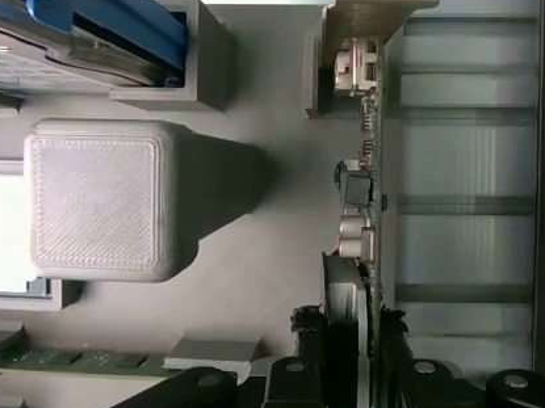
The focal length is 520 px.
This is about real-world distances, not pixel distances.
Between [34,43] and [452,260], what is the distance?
17.9cm

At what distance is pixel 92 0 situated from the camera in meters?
0.122

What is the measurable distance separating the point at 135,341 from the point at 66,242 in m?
0.161

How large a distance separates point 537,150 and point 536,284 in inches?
2.18

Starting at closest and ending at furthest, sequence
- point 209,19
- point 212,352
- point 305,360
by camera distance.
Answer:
point 305,360
point 209,19
point 212,352

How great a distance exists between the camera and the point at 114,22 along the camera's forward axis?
136 mm

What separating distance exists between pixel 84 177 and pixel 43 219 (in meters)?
0.010

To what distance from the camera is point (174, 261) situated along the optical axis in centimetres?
9.4

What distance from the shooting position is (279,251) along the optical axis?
0.230 metres

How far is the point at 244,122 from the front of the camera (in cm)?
22.7

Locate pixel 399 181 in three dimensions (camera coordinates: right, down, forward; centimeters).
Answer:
(5.7, -1.0, 22.5)

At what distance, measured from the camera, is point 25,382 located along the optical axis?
250 mm

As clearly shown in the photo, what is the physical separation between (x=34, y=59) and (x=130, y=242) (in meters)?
0.078

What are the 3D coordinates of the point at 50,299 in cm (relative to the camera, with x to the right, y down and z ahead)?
(-9.5, 4.1, 23.2)

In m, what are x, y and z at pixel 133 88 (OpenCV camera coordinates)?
(-0.050, -0.042, 0.191)

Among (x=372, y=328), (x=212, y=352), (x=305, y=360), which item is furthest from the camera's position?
(x=212, y=352)

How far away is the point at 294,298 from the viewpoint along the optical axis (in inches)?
9.07

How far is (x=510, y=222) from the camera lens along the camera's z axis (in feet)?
0.716

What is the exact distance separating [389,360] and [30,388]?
0.641ft

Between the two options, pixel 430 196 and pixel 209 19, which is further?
pixel 430 196

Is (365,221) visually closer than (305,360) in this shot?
No

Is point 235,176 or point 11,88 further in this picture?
point 11,88

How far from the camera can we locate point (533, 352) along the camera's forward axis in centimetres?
21.0
